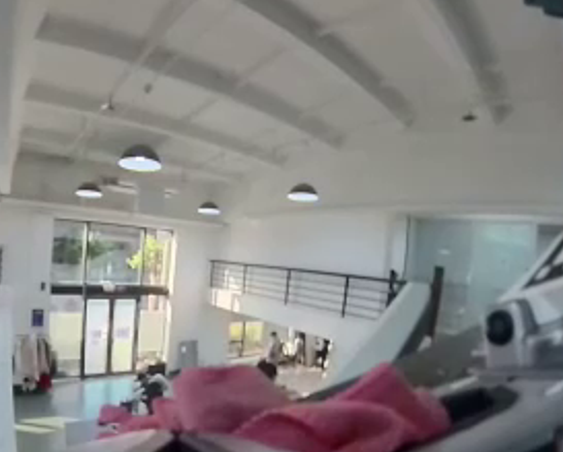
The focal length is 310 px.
farther target (the spot at pixel (421, 188), the spot at pixel (258, 240)):
the spot at pixel (258, 240)
lens-to-spot at pixel (137, 325) distance:
7.15 m
the spot at pixel (392, 48) distance from the spot at pixel (258, 240):
5.14 m
distance from camera to the spot at pixel (392, 48):
3.84 m
the spot at pixel (225, 320) distance from viewpoint:
8.60 m
the spot at pixel (223, 300) camera distance:
7.94 m
